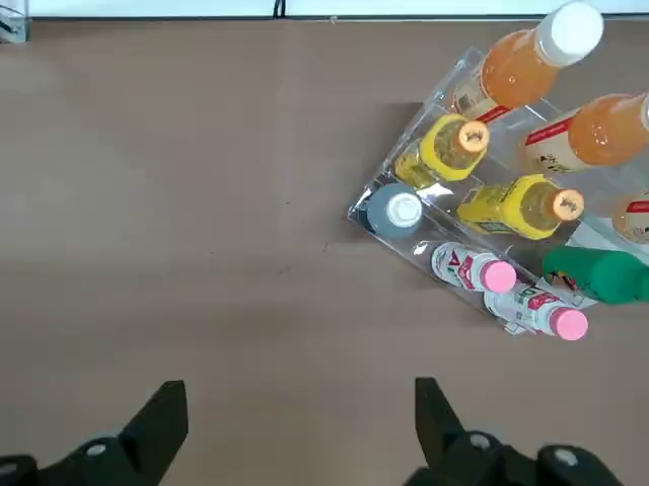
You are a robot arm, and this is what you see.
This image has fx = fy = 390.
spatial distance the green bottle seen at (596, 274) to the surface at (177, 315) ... 0.621 meters
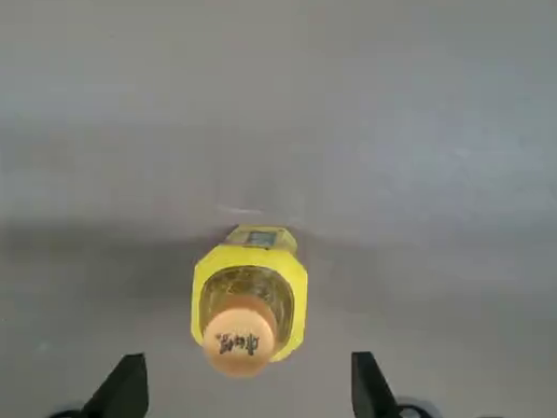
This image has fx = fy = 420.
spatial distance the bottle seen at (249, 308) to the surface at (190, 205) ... 0.225 meters
